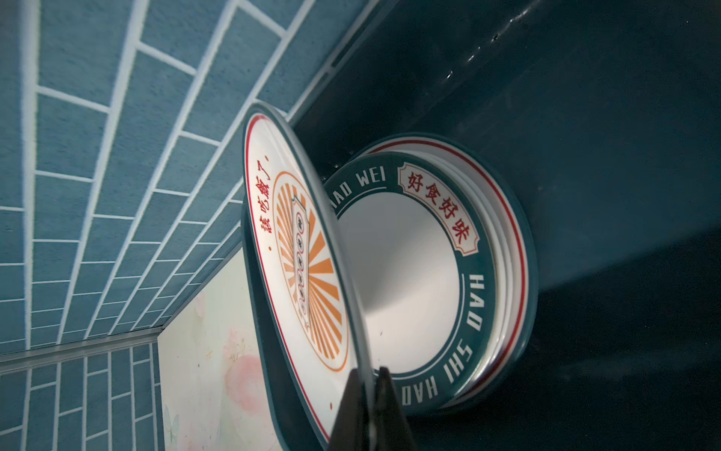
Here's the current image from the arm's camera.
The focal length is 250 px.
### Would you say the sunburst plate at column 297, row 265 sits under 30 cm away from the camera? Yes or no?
yes

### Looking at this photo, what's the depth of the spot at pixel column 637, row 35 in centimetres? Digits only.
13.9

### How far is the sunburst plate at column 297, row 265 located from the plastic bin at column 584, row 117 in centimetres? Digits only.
19.9

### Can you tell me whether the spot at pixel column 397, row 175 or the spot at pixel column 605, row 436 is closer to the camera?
spot at pixel column 605, row 436

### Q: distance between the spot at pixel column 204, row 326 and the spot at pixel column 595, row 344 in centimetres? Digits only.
57.5

